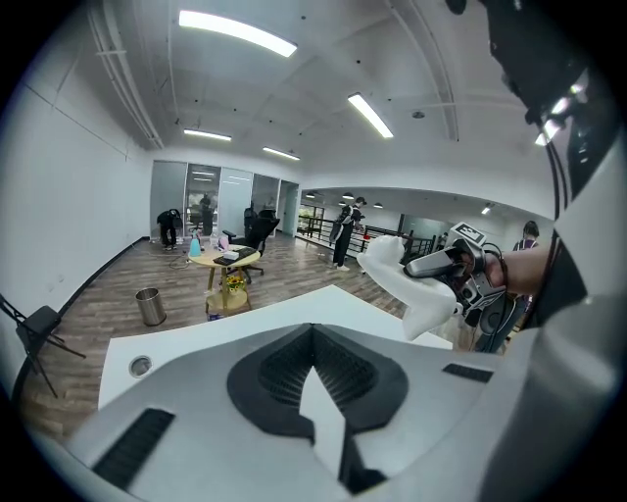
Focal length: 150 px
What is the depth value of the dish at (411, 288)?
Answer: about 0.16 meters
Estimate, in the real 3D scene, the distance from the dish at (411, 288) to point (291, 312).
Answer: about 0.44 meters
Who is nearer to the camera, point (402, 144) or point (218, 289)?
Answer: point (218, 289)
Which sits in front relative to the camera, point (375, 154) or point (302, 248)?
Answer: point (375, 154)
Check the photo: how much farther is point (381, 216) than point (229, 154)?
Answer: about 2.02 meters
